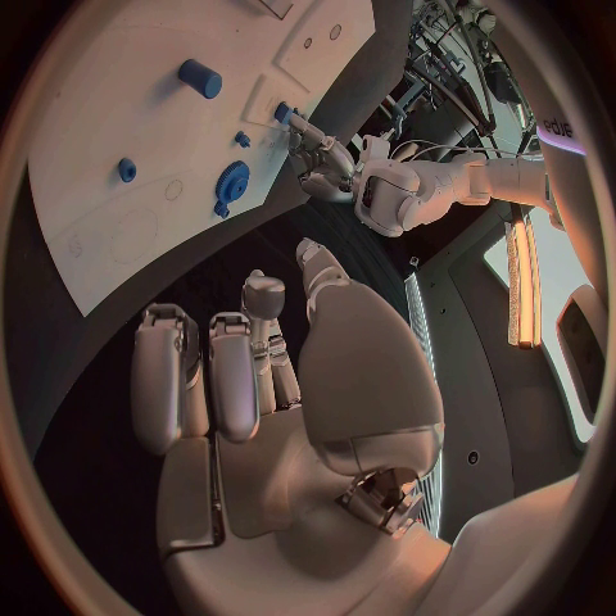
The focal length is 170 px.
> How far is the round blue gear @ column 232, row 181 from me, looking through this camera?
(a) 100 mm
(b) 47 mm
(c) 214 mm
(c)
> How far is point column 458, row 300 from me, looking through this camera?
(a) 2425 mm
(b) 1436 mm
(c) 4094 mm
(b)
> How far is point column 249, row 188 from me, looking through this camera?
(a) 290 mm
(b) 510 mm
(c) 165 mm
(a)
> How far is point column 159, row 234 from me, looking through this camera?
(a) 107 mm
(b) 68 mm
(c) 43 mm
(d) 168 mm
(d)
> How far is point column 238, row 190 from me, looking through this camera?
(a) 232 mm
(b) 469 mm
(a)
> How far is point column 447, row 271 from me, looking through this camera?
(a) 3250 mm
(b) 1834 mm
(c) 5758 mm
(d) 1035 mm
(b)
